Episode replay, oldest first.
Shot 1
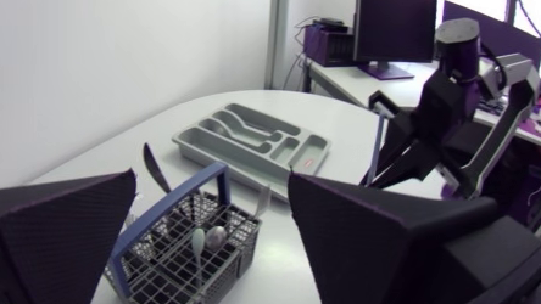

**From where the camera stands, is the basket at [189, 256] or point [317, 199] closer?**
point [317, 199]

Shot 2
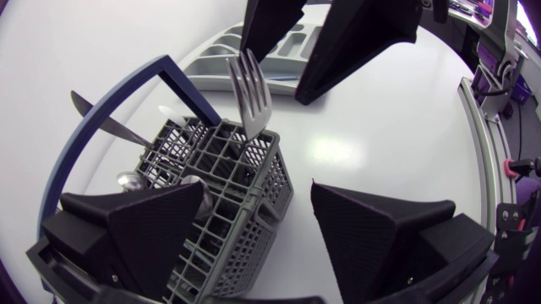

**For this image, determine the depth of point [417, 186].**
The depth is 19.1 cm.

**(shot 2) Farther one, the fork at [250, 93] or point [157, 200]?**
The fork at [250, 93] is deeper.

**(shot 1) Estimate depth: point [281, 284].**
Around 45.7 cm.

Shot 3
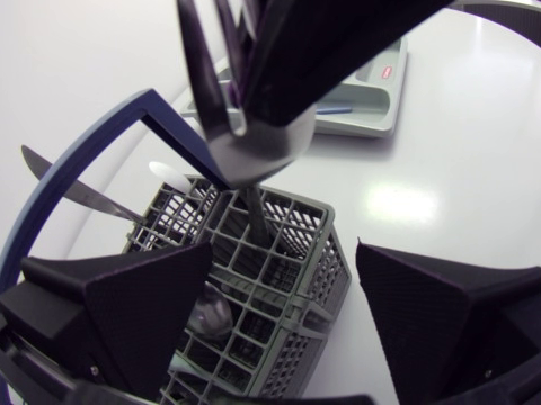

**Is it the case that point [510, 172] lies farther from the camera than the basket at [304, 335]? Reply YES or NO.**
YES

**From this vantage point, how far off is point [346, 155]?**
Depth: 30.1 cm.

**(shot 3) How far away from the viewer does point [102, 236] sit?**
Approximately 42.1 cm.

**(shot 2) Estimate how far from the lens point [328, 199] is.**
Maybe 8.1 cm.

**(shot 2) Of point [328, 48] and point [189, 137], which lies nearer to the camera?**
Going with point [328, 48].

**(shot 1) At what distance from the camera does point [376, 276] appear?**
About 5.2 cm from the camera.

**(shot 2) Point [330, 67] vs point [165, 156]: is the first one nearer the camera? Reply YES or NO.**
YES

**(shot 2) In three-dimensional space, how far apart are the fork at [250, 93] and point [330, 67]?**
approx 4.5 cm

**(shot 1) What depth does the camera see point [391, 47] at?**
134.8 cm.

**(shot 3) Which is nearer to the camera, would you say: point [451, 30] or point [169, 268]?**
Point [169, 268].

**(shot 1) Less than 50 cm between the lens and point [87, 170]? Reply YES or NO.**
NO

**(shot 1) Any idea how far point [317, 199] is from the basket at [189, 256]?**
About 33.1 cm.

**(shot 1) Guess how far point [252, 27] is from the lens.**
Depth: 127.1 cm.

